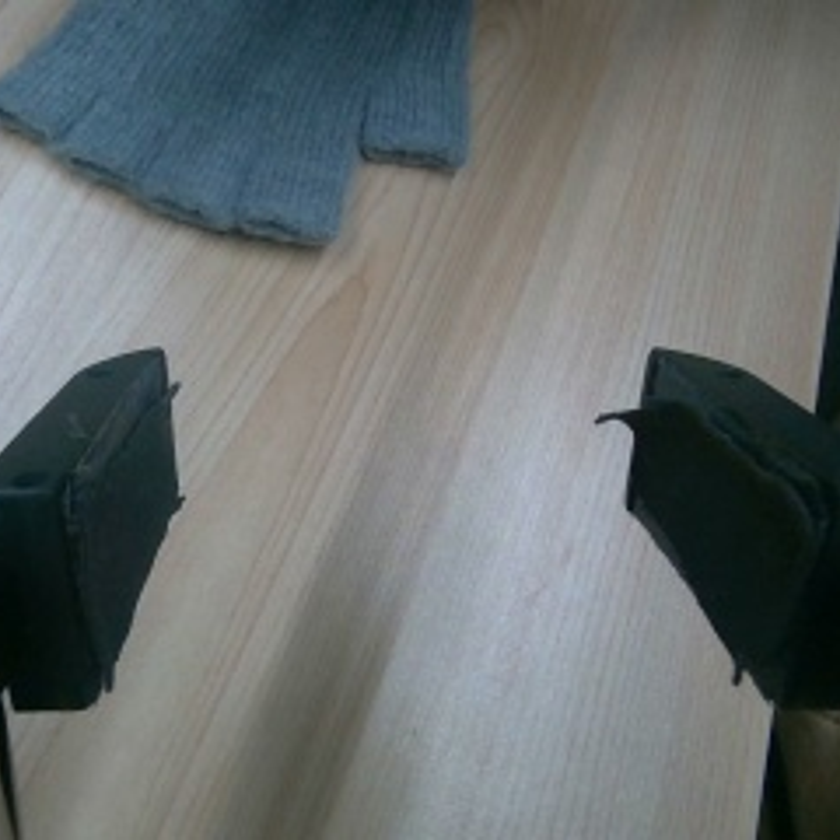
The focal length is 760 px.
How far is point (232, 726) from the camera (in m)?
0.145
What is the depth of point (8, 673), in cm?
7.8
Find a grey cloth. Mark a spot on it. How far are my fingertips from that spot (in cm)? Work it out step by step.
Where the fingertips would meet: at (387, 387), depth: about 10.8 cm
Grey cloth: at (211, 103), depth: about 19.5 cm
Forward = object depth - fingertip depth = 19.5 - 10.8 = 8.7 cm
Right of the fingertips: about -4.1 cm
Down from the fingertips: about -7.7 cm
Distance = sqrt(forward^2 + right^2 + down^2) = sqrt(8.7^2 + (-4.1)^2 + (-7.7)^2) = 12.3 cm
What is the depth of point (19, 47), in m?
0.199
